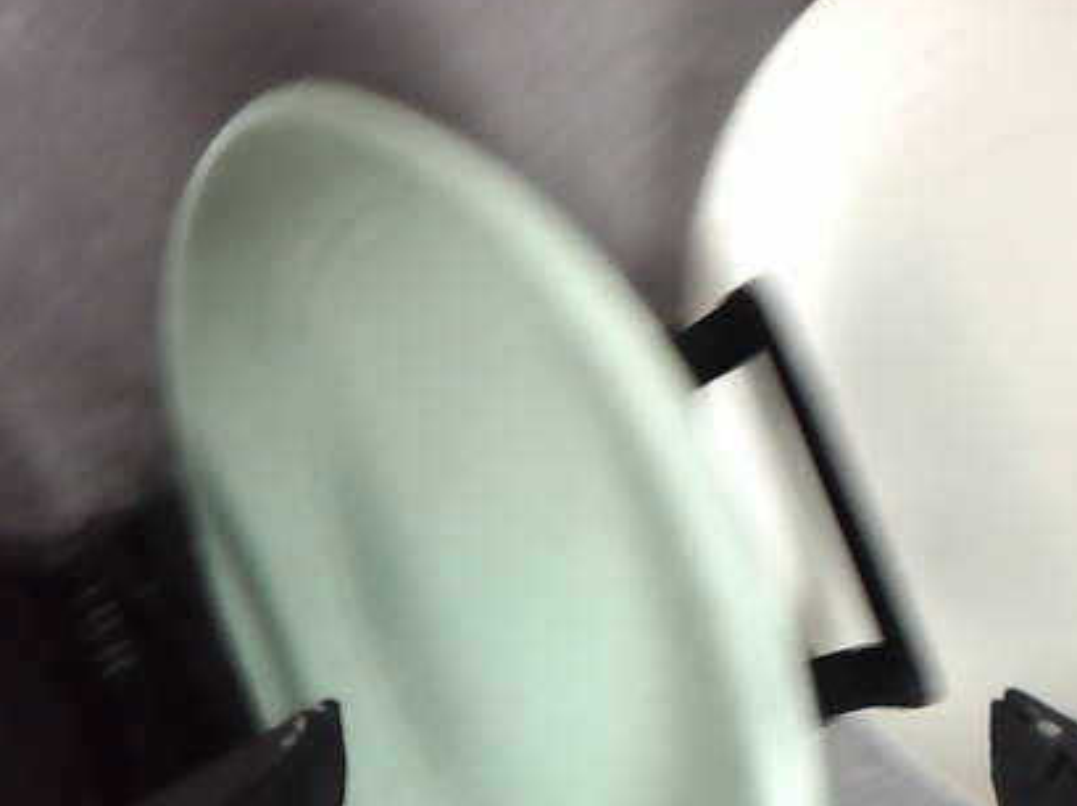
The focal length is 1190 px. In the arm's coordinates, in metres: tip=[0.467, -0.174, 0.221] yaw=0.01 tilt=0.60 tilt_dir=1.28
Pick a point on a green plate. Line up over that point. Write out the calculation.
Green plate: pixel (467, 525)
Spot straight below the gripper: (576, 744)
Offset right in the picture ≈ -0.020 m
Offset up in the picture ≈ 0.040 m
Picture right, in the arm's axes = (cos(yaw), sin(yaw)) = (cos(0.01), sin(0.01)) = (1.000, 0.010)
Picture up, in the arm's axes = (-sin(yaw), cos(yaw)) = (-0.010, 1.000)
Move = offset right · picture right + offset up · picture up = -0.020 · (1.000, 0.010) + 0.040 · (-0.010, 1.000) = (-0.020, 0.040) m
Target = tip + move = (0.467, -0.174) + (-0.020, 0.040) = (0.447, -0.134) m
Length of the move = √((-0.020)² + 0.040²) = 0.045 m
Lined up before the move (within 0.02 m)? 0.045 ≥ 0.02, so no
